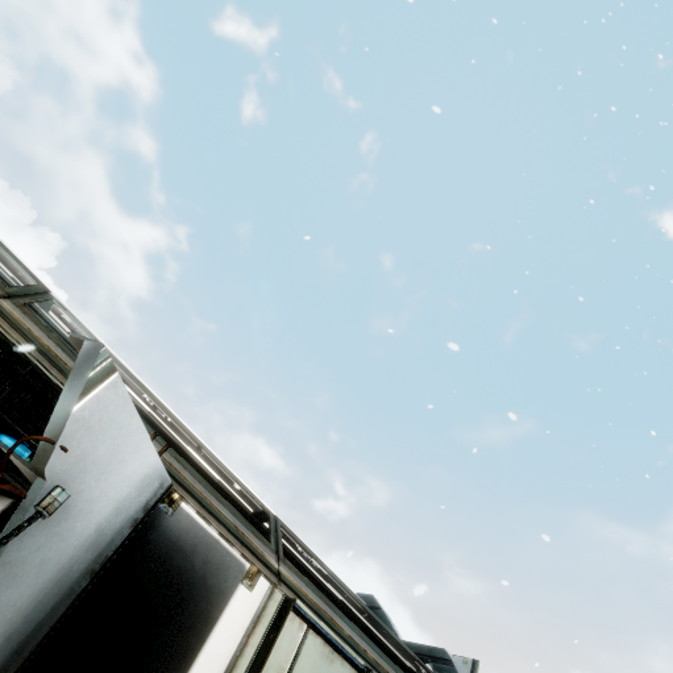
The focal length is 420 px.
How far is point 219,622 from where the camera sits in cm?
340

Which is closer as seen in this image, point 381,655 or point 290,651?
point 290,651

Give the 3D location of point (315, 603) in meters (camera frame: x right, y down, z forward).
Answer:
(-0.24, 2.80, 4.43)

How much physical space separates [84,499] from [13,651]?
0.88m

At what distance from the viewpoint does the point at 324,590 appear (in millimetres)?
5933

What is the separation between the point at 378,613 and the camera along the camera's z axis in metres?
7.66

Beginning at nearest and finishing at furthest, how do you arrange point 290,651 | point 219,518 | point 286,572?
point 290,651
point 219,518
point 286,572

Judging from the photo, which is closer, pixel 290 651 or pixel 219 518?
pixel 290 651

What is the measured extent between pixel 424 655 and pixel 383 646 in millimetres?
797

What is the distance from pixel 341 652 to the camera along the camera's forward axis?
3.88m

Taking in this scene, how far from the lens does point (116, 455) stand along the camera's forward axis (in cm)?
281

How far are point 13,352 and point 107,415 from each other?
607 centimetres

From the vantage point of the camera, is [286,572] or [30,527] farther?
[286,572]

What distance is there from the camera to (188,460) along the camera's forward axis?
530cm

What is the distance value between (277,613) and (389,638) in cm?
448

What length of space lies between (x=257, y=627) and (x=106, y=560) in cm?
147

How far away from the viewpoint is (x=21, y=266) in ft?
13.7

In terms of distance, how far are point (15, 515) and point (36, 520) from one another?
181mm

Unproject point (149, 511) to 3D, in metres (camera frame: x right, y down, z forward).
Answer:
(-1.47, 1.37, 3.24)

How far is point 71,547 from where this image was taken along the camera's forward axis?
8.64 ft

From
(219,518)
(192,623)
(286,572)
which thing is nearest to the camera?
(192,623)

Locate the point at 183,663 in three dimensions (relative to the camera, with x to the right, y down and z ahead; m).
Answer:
(-1.16, 2.45, 3.14)

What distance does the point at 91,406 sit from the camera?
254 centimetres
